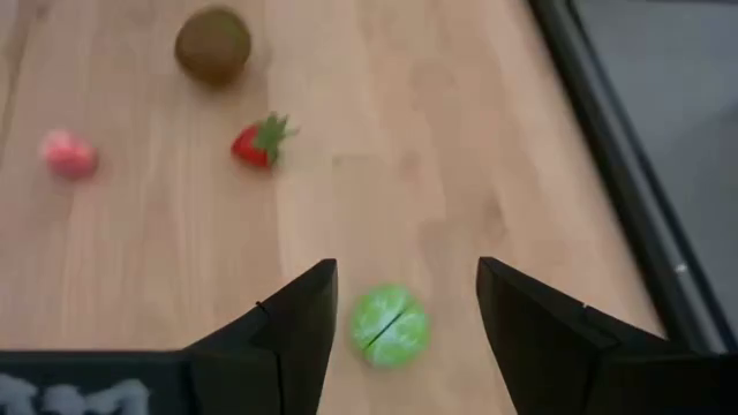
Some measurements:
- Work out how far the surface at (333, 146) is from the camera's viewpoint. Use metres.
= 0.317
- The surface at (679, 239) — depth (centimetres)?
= 32.5
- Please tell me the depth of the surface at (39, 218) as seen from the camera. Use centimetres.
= 25.5
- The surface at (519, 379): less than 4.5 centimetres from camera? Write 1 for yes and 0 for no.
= 0
